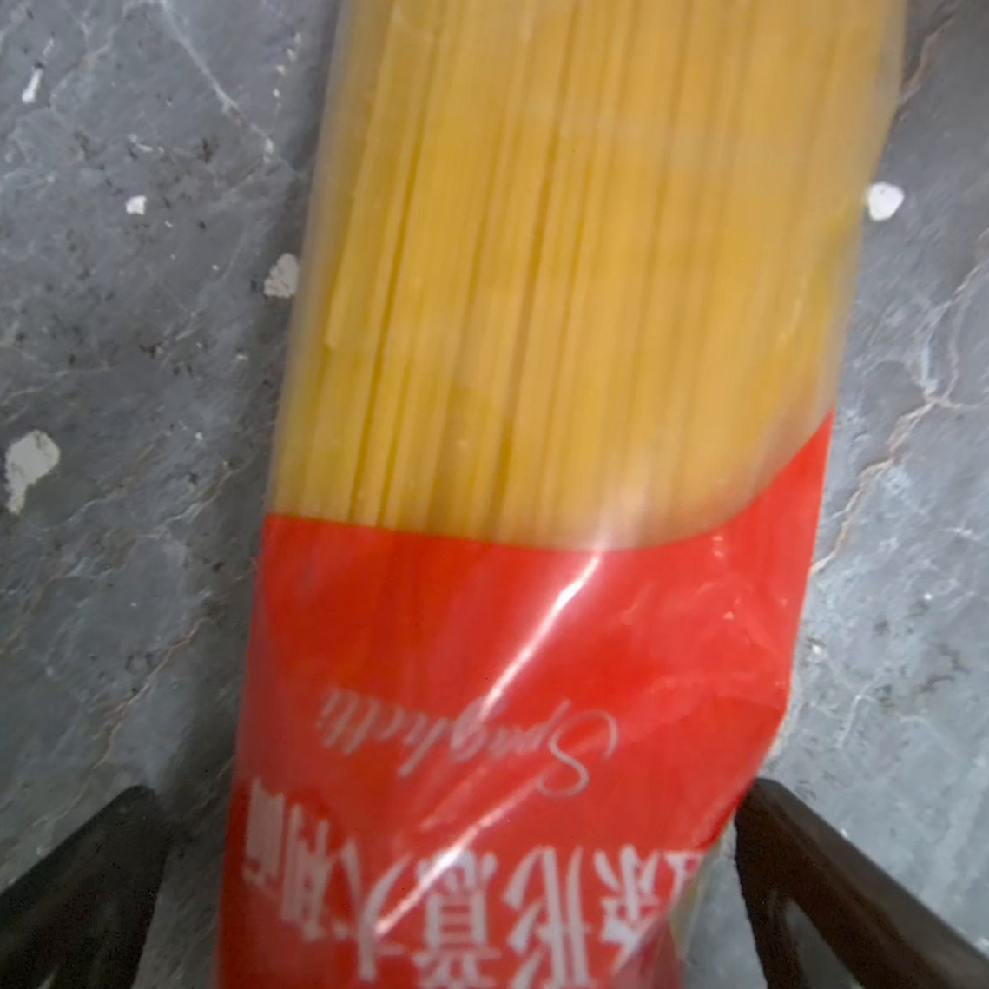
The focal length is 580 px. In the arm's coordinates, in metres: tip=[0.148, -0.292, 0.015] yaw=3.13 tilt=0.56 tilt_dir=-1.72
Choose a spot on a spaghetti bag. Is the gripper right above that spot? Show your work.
Spaghetti bag: pixel (584, 244)
Going straight down, the gripper lands at: (452, 820)
Error right in the picture ≈ 0.014 m
Error up in the picture ≈ 0.079 m
Picture right, in the arm's axes = (cos(yaw), sin(yaw)) = (cos(3.13), sin(3.13)) = (-1.000, 0.012)
Picture up, in the arm's axes = (-sin(yaw), cos(yaw)) = (-0.012, -1.000)
Move = error right × picture right + error up × picture up = 0.014 × (-1.000, 0.012) + 0.079 × (-0.012, -1.000) = (-0.015, -0.079) m
Target = tip + move = (0.148, -0.292) + (-0.015, -0.079) = (0.133, -0.371) m
Length of the move = √((-0.015)² + (-0.079)²) = 0.080 m
Lined up (within 0.02 m)? 0.080 ≥ 0.02, so no
